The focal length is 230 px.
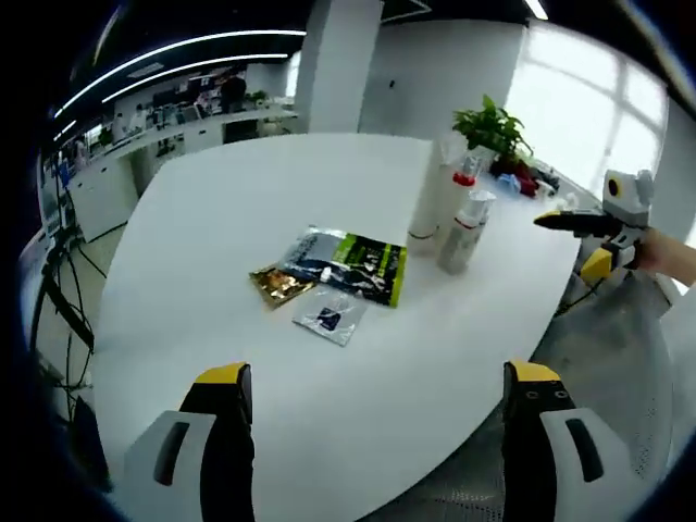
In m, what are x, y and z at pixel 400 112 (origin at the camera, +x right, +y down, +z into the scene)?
(0.413, -2.109, 2.593)

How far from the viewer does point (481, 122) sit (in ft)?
2.70

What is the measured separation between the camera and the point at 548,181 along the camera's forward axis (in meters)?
1.11

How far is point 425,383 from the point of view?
0.20 meters

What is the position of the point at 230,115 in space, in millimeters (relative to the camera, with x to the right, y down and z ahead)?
(-1698, -1842, 1939)

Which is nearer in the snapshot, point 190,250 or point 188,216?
point 190,250

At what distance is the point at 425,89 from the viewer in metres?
2.18

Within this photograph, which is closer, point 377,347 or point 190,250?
point 377,347

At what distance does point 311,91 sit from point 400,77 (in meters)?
1.27

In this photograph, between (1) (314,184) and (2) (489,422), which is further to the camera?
(1) (314,184)

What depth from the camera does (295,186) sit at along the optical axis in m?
0.47

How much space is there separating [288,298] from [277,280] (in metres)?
0.03

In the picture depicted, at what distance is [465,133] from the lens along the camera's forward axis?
0.87 meters

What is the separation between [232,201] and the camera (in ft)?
1.28

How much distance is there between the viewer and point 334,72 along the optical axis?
1.92m

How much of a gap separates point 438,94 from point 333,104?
50.47 inches

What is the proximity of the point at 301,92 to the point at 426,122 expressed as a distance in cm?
160.6
